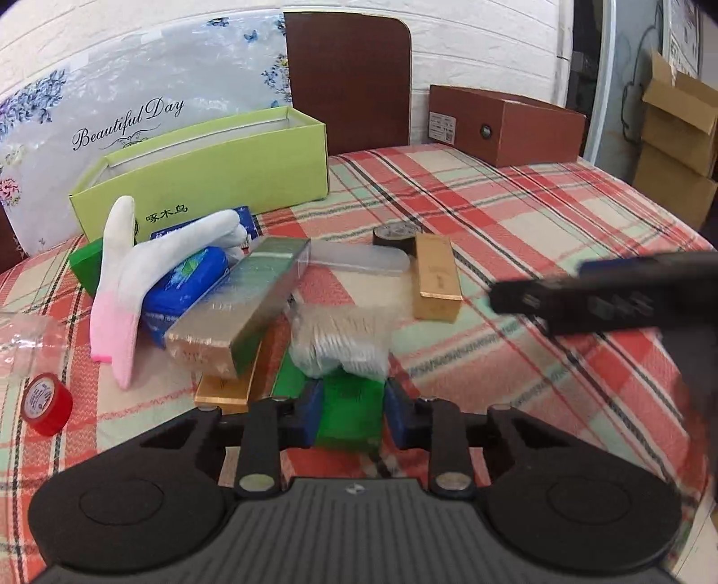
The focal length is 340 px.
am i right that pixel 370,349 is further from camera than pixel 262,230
nope
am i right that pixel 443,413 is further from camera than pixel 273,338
nope
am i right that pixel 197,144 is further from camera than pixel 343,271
yep
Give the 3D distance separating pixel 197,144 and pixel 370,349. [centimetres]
40.2 centimetres
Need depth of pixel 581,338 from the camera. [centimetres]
21.3 centimetres
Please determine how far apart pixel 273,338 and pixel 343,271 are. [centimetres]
8.9 centimetres
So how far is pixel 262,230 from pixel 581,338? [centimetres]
30.5 centimetres
